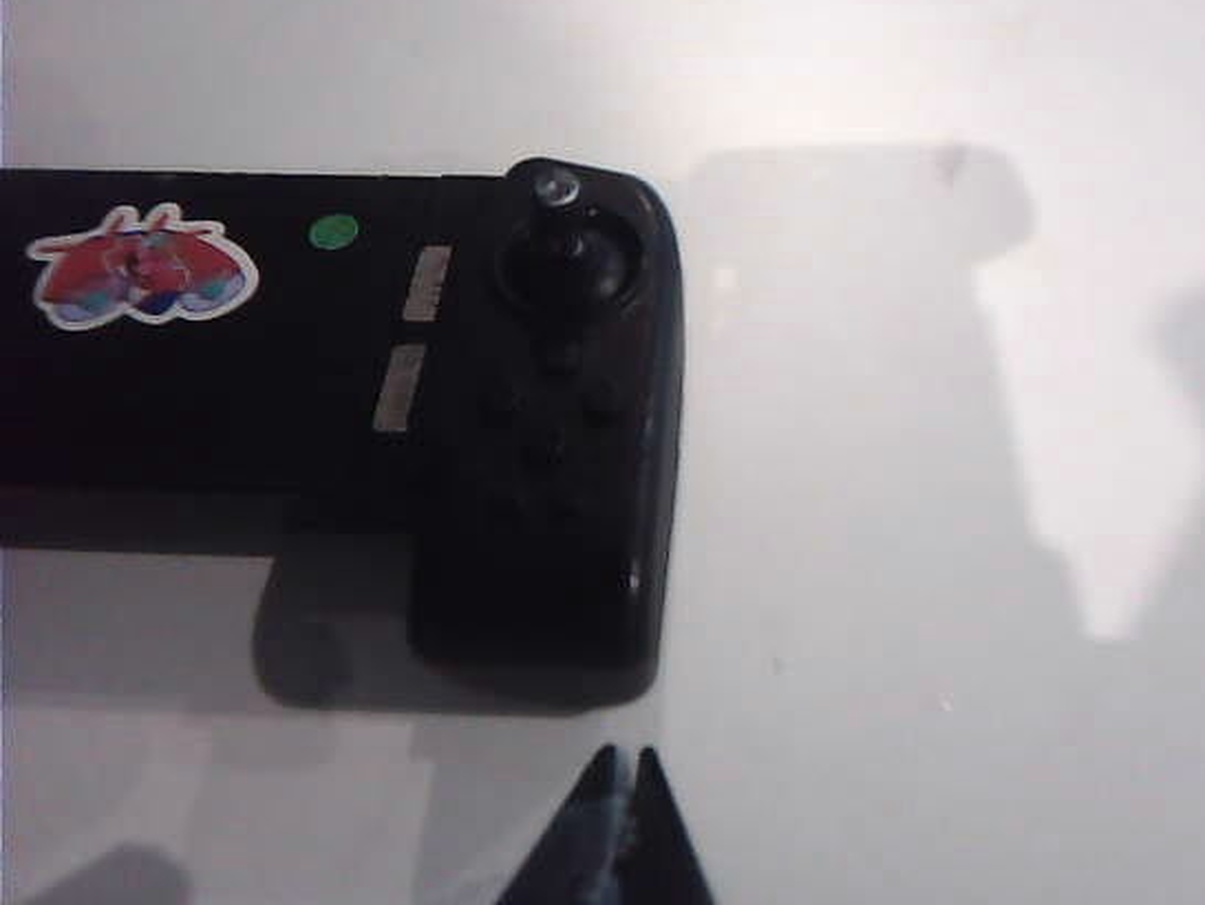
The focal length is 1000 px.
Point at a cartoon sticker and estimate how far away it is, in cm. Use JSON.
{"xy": [155, 270], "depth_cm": 20.8}
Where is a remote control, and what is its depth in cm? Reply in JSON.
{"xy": [438, 358], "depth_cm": 18.5}
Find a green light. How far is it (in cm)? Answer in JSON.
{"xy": [332, 232], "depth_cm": 21.3}
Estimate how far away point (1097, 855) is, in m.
0.171
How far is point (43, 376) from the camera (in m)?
0.195
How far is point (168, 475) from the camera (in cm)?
18.4
